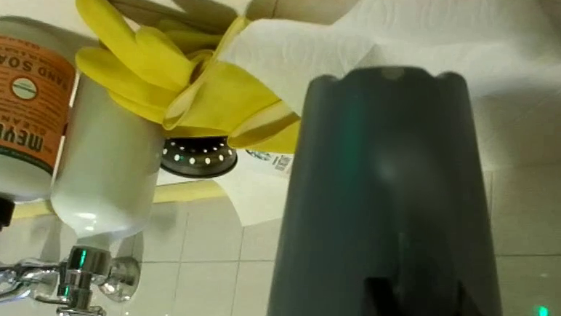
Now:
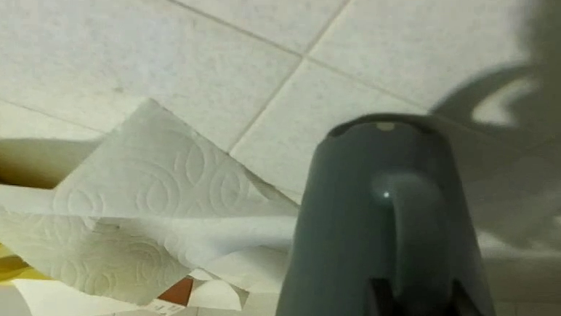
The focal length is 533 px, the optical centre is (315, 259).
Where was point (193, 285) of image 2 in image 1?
hidden
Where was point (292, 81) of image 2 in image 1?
out of view
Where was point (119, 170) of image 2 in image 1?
out of view
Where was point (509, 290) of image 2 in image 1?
out of view
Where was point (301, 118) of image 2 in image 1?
out of view
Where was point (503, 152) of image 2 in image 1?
out of view
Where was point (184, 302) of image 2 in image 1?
hidden
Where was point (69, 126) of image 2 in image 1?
out of view
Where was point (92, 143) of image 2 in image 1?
out of view
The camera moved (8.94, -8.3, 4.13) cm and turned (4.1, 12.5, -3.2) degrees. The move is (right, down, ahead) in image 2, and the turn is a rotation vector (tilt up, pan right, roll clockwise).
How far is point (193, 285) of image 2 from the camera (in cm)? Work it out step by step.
In image 1: hidden, so can't triangulate
Depth ≈ 54.7 cm
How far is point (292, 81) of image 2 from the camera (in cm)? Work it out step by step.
In image 1: out of view, so can't triangulate
Depth ≈ 20.7 cm
